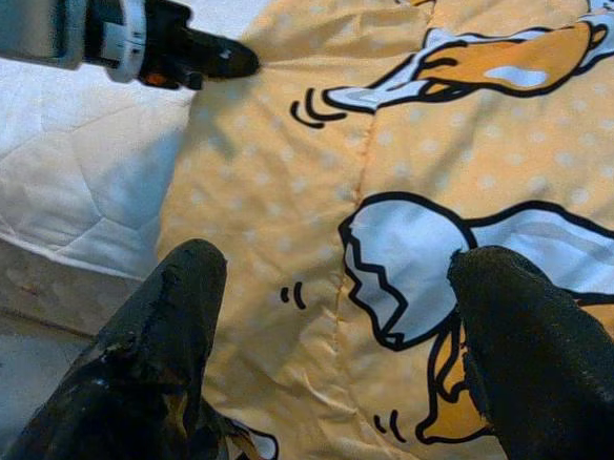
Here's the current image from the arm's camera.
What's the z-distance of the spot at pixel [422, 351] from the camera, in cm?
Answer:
~28.5 cm
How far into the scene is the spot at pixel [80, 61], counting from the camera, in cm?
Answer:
~26.5 cm
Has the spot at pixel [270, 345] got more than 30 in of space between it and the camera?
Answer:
no
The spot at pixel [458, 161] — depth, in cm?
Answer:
~27.7 cm
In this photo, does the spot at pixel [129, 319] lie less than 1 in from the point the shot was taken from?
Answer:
no
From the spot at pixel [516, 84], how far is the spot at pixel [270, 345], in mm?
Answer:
~263 mm
